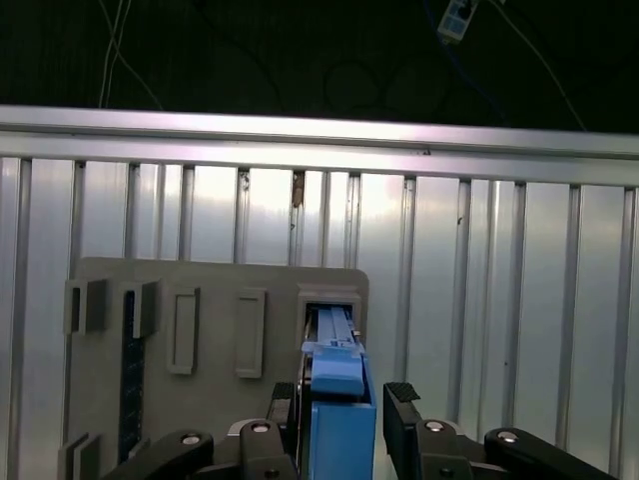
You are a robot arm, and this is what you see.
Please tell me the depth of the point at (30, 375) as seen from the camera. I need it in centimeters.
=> about 28.8 cm
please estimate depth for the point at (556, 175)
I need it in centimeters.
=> about 28.3 cm
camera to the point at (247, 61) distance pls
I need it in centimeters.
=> about 111.3 cm
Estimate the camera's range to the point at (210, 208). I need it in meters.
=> about 0.286 m
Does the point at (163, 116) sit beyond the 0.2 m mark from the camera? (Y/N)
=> Y
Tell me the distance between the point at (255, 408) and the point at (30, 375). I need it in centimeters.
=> about 16.8 cm
